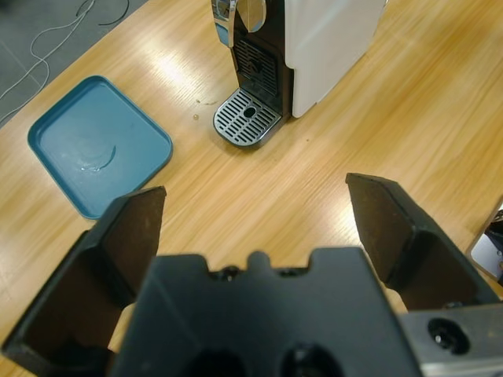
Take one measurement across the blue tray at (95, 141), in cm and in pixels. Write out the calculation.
True size ~ 17.3 cm
Opposite edges: (56, 181), (139, 108)
Apparent size = sqrt((139 - 56)**2 + (181 - 108)**2) = 111 px
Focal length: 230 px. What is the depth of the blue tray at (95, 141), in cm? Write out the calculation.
Distance from the camera = focal length * true size / apparent size = 230 * 17.3 / 111 = 35.8 cm
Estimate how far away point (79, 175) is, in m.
0.36
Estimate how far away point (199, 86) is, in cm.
38.9
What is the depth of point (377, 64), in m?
0.36
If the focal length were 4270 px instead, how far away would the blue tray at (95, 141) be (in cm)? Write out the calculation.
Distance from the camera = focal length * true size / apparent size = 4270 * 17.3 / 111 = 665.5 cm
